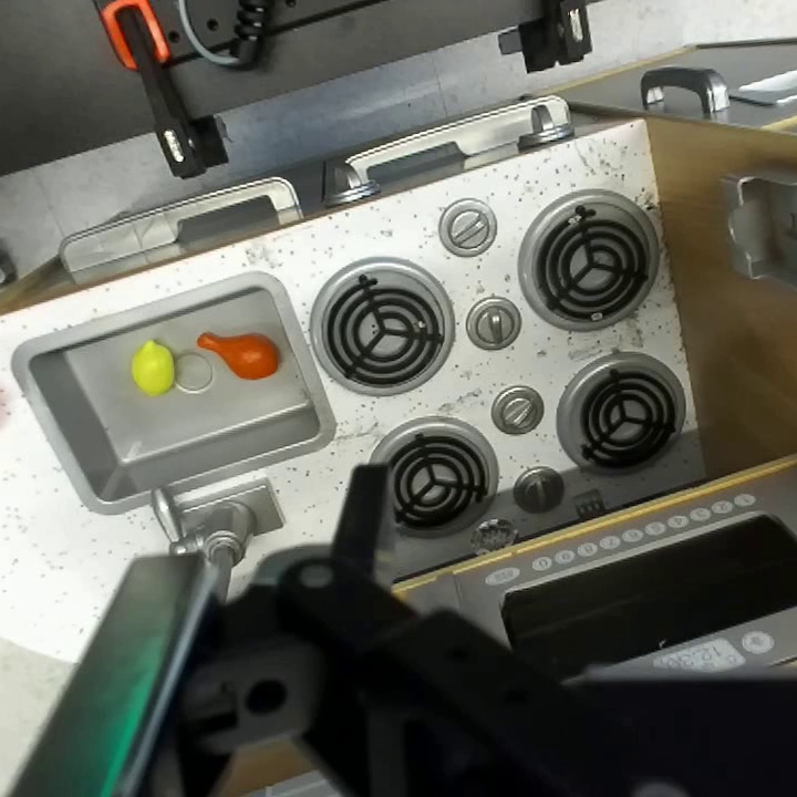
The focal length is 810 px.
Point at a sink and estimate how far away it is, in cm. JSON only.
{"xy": [204, 418], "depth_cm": 82.0}
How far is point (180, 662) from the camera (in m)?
0.10
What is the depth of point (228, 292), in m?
0.71
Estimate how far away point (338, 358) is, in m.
0.77
